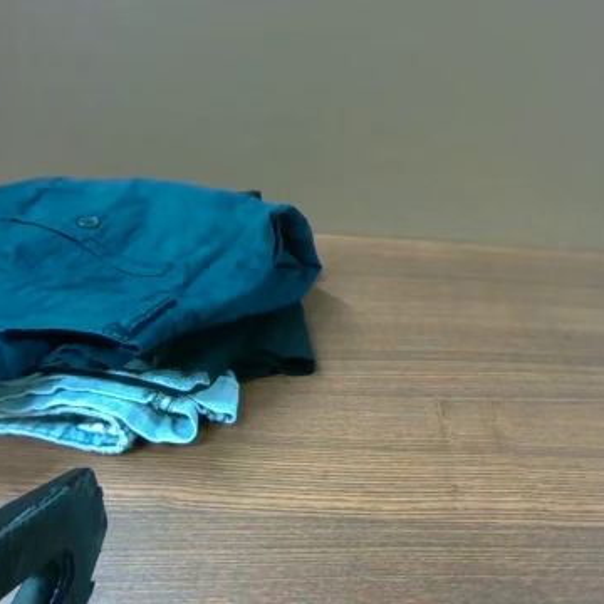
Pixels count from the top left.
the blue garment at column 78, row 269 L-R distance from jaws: left 17.5 cm
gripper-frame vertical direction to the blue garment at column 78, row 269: down
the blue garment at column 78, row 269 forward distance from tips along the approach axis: 22.7 cm
